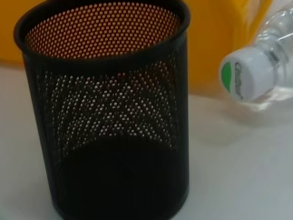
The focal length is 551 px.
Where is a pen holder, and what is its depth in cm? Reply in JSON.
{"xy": [106, 109], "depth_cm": 24.9}
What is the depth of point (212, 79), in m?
0.393
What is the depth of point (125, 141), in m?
0.260
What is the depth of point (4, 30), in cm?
44.3
